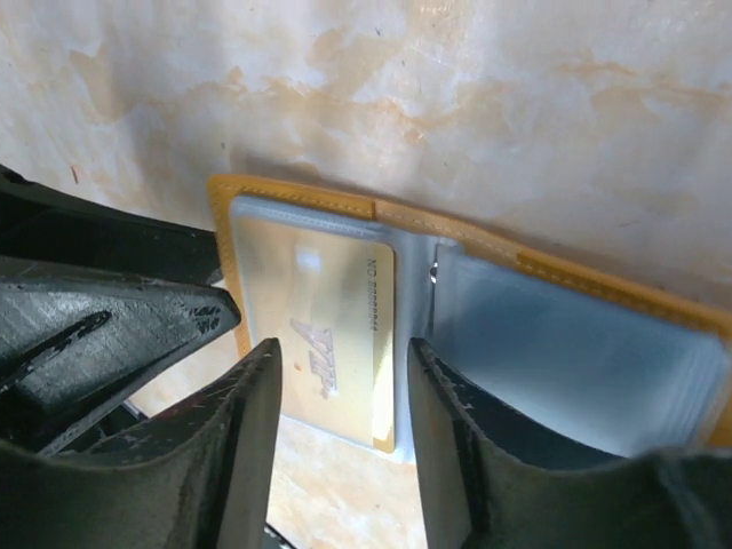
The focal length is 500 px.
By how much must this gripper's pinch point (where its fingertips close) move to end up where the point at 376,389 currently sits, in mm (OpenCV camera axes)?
(10, 16, 14)

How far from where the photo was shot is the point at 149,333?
14.4cm

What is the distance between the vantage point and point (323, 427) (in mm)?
189

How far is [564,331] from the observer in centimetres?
11.4

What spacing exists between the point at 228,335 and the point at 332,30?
149 millimetres

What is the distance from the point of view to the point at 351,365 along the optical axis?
0.16 meters

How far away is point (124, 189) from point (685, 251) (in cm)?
21.6

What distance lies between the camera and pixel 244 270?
0.17m

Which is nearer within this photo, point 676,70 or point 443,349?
point 676,70

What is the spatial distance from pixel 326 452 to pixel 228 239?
11.4cm

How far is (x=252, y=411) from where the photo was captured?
0.333 ft

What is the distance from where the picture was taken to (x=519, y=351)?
12.4 centimetres

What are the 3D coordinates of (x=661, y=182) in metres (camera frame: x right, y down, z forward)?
(0.058, -0.018, 0.098)

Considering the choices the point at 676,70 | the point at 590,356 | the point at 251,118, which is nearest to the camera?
the point at 676,70

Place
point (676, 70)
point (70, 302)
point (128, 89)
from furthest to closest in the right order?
point (128, 89)
point (70, 302)
point (676, 70)

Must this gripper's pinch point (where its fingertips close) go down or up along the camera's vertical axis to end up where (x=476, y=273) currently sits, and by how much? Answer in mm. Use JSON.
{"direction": "up", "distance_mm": 22}

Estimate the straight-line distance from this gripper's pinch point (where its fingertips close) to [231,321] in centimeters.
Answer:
3.5

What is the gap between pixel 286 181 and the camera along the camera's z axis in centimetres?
15.8

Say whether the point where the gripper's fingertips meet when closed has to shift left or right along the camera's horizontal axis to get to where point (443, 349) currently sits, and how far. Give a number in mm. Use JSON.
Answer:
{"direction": "right", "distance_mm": 28}

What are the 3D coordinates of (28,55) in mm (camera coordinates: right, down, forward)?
(-151, -98, 217)

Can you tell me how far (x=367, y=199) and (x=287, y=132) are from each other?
0.03m

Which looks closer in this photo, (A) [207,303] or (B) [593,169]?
(B) [593,169]

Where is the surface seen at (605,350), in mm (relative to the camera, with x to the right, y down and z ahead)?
(53, 17, 110)

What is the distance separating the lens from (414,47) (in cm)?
11.4

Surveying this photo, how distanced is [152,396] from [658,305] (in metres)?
0.31

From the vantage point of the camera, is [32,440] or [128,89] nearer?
[32,440]

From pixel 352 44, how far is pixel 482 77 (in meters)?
0.04
